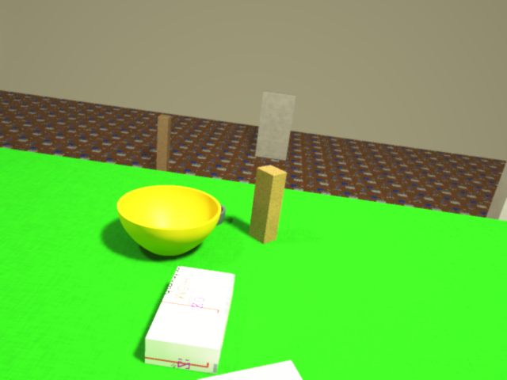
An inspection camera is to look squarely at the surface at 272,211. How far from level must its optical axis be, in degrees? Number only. 0
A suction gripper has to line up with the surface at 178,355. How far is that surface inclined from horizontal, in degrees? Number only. 90
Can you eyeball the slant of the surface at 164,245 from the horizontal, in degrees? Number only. 61
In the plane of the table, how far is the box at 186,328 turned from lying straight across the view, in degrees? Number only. 86
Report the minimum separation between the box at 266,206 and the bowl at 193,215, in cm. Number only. 4.6
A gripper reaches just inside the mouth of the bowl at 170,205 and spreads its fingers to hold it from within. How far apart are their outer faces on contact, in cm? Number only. 11.1
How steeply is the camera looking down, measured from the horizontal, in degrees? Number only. 22
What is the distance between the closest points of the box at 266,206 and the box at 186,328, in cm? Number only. 11.6
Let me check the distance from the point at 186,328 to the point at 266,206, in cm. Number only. 21.0
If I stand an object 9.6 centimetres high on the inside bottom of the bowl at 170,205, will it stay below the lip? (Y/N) N
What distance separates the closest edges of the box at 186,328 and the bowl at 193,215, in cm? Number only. 3.4
